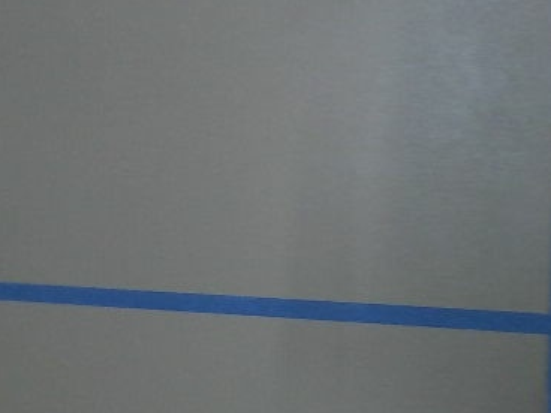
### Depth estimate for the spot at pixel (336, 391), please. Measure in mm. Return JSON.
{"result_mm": 336}

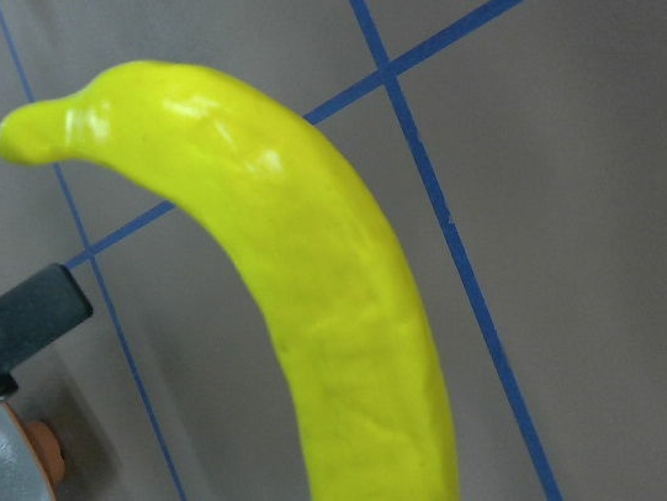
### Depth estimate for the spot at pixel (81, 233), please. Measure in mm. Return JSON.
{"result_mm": 610}

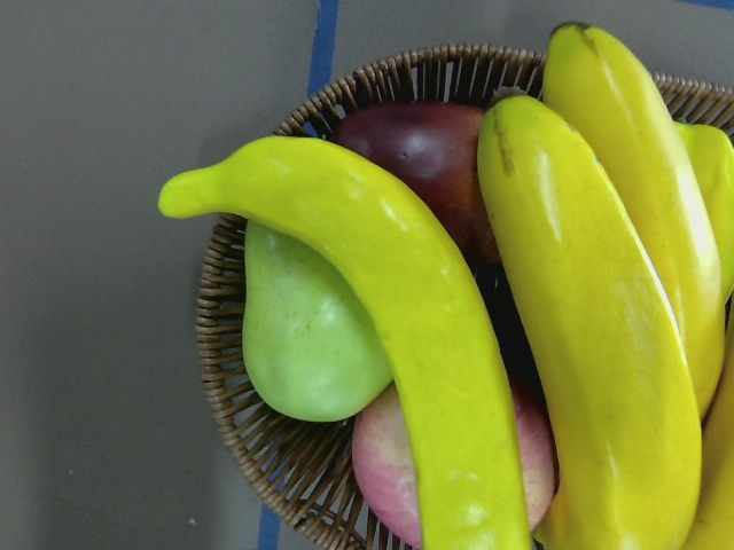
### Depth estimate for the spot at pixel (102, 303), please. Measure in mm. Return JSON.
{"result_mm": 255}

